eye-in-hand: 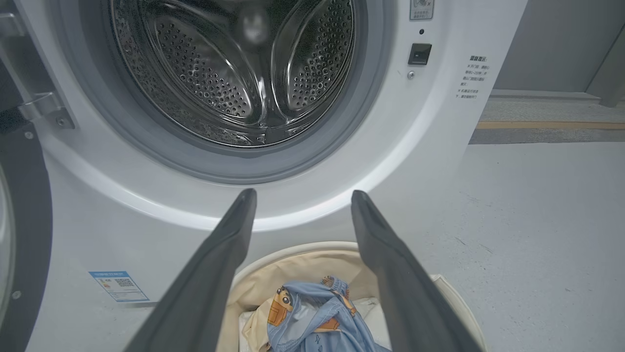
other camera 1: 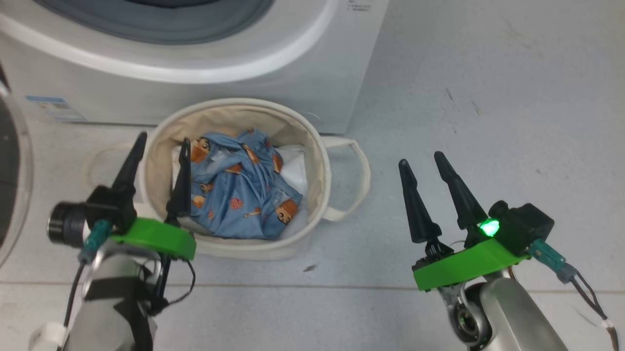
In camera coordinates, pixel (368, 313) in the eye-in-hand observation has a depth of 0.41 m.
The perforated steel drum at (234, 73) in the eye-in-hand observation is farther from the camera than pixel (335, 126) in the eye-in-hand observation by 0.30 m.
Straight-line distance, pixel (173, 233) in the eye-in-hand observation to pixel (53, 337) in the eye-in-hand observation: 0.41 m.
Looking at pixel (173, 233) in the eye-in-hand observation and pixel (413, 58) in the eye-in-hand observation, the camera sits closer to pixel (413, 58) in the eye-in-hand observation.
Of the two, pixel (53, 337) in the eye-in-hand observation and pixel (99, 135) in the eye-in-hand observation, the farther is pixel (53, 337) in the eye-in-hand observation.
